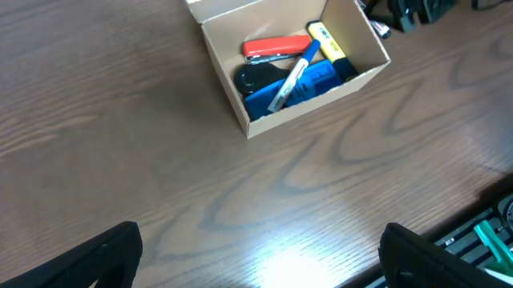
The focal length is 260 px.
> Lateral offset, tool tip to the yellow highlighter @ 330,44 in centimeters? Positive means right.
10.8
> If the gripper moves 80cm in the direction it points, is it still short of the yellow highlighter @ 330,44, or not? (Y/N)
N
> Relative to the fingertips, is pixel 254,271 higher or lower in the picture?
lower
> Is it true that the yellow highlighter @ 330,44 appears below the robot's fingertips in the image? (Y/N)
N
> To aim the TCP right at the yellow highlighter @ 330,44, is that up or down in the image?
up
